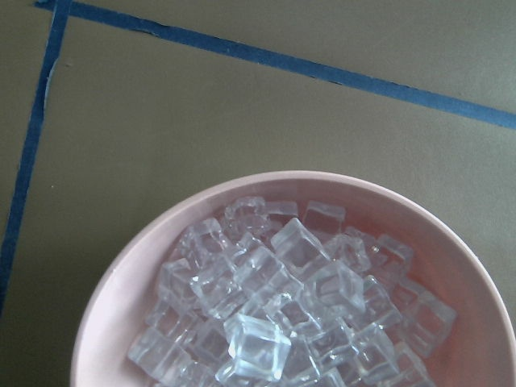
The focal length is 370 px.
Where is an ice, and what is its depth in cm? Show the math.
Position in the image: (259, 346)
Edges: (229, 341), (286, 357)
Size in the image = √((286 − 229)² + (357 − 341)²) = 59 px
Physical size ≈ 2.9 cm
Depth = focal length × physical size ÷ size in the image = 370 × 2.9 ÷ 59 = 18.2 cm
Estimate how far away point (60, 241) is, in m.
0.261
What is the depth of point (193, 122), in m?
0.257
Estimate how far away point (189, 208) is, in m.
0.165
